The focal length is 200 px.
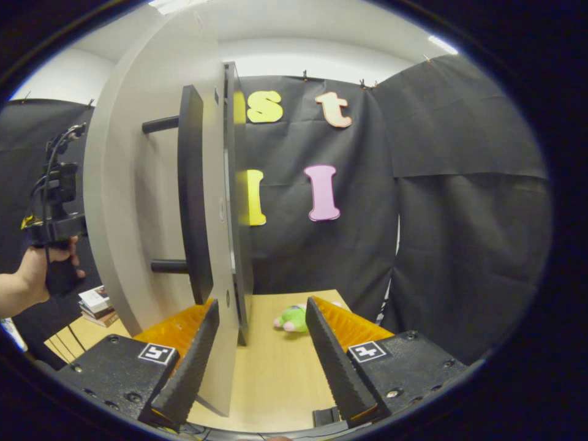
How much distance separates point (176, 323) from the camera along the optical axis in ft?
0.299

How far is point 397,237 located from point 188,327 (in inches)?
41.79

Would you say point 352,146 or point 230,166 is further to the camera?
point 352,146

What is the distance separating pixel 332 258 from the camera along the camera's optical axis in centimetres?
92.5

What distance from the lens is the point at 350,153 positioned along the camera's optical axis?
0.919 m

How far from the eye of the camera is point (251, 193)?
0.851 metres

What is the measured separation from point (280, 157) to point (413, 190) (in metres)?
0.680

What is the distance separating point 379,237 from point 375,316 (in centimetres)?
57.9

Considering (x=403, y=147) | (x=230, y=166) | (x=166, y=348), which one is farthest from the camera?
(x=403, y=147)

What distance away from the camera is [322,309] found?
130 mm

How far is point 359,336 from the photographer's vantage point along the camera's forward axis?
90mm

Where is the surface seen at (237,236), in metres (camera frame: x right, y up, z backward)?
(-0.118, -0.037, -0.398)

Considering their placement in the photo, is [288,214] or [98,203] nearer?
[98,203]

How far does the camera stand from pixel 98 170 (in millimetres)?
61

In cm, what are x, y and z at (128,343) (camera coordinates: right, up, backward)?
(-7.5, -6.9, -4.9)

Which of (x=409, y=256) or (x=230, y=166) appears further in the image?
(x=409, y=256)

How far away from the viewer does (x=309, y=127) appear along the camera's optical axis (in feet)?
2.997

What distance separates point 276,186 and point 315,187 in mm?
181

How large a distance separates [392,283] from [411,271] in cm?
16.6

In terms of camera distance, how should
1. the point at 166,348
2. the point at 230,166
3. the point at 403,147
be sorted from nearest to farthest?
the point at 166,348 → the point at 230,166 → the point at 403,147

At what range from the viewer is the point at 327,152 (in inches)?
36.39

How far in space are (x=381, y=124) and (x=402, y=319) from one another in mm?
1224

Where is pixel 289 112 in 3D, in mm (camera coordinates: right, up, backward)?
(4, 649, -899)
